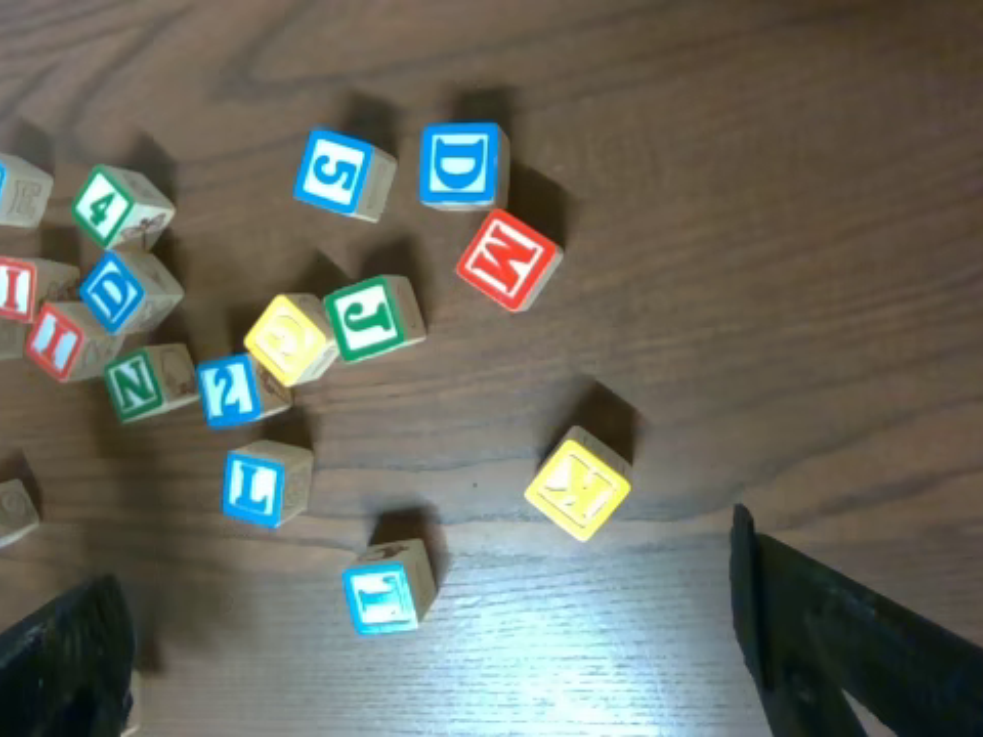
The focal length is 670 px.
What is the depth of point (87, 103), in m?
0.349
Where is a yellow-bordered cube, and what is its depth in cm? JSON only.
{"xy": [576, 492], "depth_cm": 25.7}
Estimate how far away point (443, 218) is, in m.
0.295
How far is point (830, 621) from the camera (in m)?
0.072
